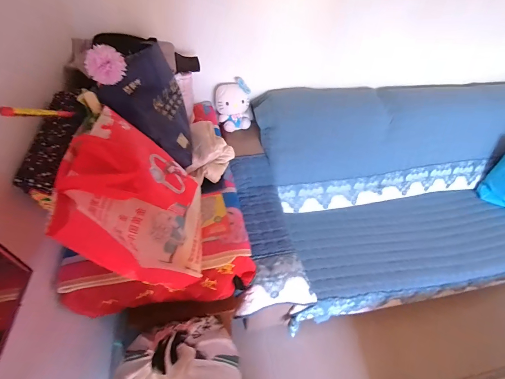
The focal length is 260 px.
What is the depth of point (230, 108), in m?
1.16
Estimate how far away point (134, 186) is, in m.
0.55
